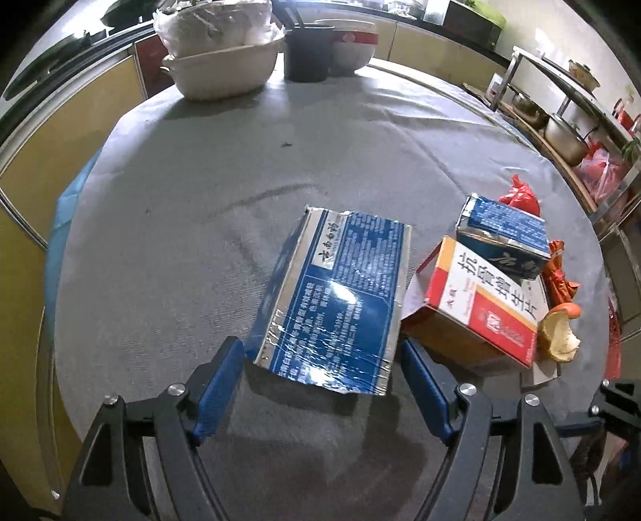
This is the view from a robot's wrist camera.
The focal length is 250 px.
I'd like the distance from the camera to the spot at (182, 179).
That's 18.0 cm.
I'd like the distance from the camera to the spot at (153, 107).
That's 25.3 cm.
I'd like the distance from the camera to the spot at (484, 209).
That's 14.2 cm.
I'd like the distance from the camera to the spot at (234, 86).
That's 24.2 cm.
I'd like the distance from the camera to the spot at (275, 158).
That's 20.0 cm.
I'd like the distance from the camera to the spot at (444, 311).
That's 10.0 cm.
